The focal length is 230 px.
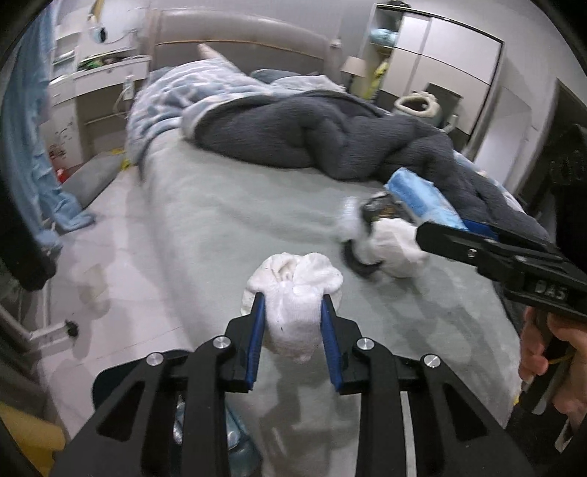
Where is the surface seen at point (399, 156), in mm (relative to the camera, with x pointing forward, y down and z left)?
(392, -162, -208)

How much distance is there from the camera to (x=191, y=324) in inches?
9.64

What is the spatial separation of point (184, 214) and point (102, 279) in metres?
0.613

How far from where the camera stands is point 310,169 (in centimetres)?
42.3

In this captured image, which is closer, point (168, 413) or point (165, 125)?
point (168, 413)

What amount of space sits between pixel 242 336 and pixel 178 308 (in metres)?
0.248

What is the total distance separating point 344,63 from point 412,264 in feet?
8.098

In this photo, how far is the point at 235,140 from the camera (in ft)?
1.198

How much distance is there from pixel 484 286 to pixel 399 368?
0.361 metres

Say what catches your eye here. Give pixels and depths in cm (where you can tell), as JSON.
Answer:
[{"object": "white balled sock", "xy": [294, 293], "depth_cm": 11.4}, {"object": "wardrobe", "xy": [442, 57]}]

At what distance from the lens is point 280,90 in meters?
0.457

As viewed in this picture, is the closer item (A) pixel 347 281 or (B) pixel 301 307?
(B) pixel 301 307

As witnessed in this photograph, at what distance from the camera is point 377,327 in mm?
199

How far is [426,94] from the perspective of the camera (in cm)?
137.9

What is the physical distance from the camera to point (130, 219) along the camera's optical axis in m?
0.797

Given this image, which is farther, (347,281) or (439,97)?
(439,97)

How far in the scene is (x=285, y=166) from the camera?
1.303ft

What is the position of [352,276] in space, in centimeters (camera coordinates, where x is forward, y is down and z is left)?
(24.3, 4.1, -6.5)
